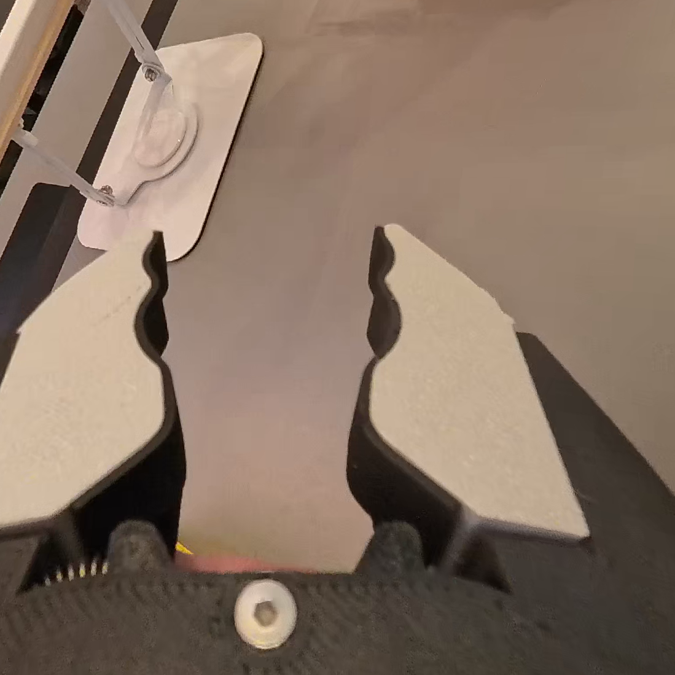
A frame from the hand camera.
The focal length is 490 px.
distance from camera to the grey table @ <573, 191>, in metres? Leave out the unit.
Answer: 0.285
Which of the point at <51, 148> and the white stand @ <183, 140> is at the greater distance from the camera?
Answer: point at <51, 148>
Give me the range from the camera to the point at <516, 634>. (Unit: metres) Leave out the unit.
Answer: 0.055
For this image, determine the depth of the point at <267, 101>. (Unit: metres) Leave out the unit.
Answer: 0.394
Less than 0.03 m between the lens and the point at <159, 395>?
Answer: no
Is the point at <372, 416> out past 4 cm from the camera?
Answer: yes
